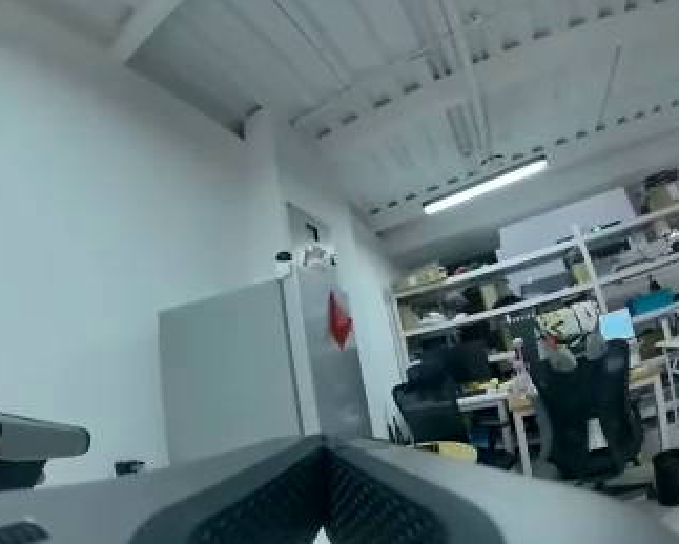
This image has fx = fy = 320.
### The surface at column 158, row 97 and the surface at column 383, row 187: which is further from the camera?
The surface at column 383, row 187

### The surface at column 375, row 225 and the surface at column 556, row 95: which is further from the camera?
The surface at column 375, row 225

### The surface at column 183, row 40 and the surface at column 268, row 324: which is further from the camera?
The surface at column 183, row 40

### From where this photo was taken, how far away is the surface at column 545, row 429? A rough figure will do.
1.5 m

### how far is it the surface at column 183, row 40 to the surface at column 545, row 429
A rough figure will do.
2.9 m

